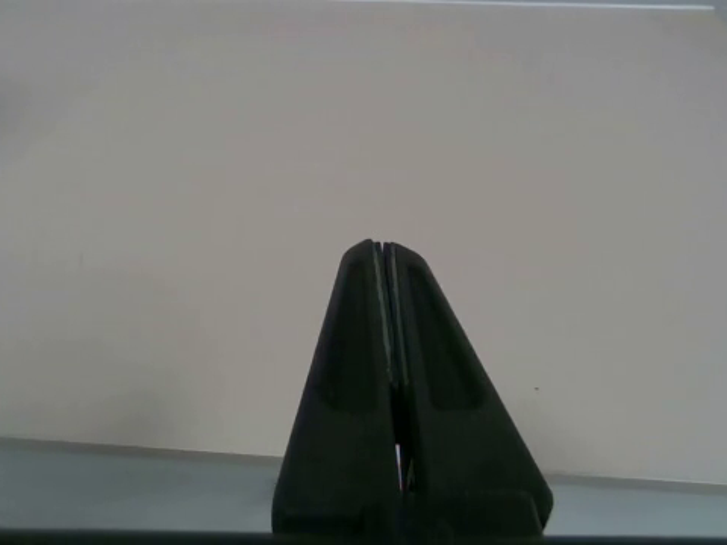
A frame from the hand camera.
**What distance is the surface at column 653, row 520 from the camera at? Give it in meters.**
0.269

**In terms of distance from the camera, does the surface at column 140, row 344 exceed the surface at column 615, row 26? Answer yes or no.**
No.

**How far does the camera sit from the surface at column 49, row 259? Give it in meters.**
0.343

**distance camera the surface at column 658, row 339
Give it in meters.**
0.305

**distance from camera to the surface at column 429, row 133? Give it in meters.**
0.425

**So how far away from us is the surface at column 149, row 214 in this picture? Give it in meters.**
0.369

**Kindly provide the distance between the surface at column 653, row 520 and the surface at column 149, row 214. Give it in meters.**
0.376

